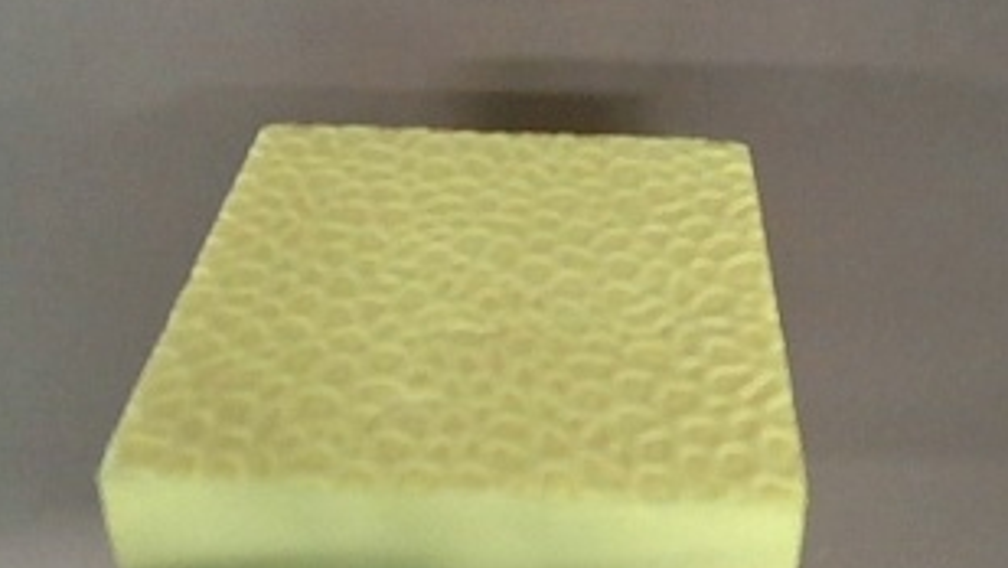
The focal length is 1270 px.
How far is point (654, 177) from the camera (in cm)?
14.5
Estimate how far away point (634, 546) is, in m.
0.109
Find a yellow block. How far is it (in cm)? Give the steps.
Location: (451, 474)
Endpoints: (104, 503), (802, 531)
Size in the image = √((802 − 104)² + (531 − 503)²) = 699 px
Real size ≈ 6.0 cm
Distance from the camera = focal length × real size / size in the image = 1270 × 6.0 / 699 = 10.9 cm
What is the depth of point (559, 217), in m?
0.138
